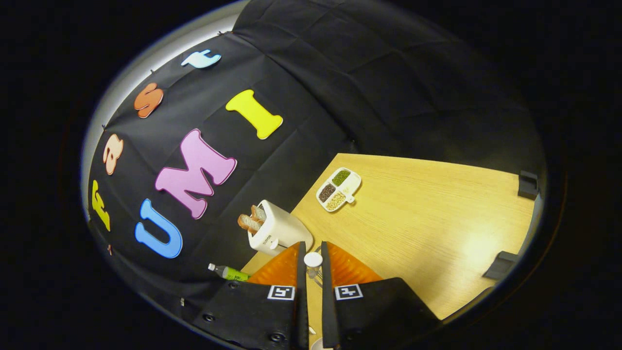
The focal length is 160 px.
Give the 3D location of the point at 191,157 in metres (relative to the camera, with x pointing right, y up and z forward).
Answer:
(-0.543, 0.121, 0.533)

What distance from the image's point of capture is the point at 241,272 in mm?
433

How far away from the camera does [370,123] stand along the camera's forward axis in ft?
2.356

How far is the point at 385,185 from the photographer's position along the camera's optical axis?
1.267ft

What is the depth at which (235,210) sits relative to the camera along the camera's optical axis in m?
0.643

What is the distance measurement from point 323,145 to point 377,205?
21.34 inches

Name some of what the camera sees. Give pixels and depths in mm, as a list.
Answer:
- wooden table (428, 228): 231 mm
- white toaster (277, 231): 358 mm
- green bottle (230, 272): 391 mm

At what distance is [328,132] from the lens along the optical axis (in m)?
0.821

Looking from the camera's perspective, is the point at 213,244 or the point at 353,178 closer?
the point at 353,178

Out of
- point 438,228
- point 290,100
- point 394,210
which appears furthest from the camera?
point 290,100

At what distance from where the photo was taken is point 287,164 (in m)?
0.738

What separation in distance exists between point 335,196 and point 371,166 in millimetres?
155

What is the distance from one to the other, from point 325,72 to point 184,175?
85.7cm

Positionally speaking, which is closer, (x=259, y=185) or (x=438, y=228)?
(x=438, y=228)

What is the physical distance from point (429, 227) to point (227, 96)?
0.921m

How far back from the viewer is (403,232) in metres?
0.267

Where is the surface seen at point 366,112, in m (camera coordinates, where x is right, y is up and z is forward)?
(0.249, 0.386, 0.678)

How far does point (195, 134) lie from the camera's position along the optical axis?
53.2cm
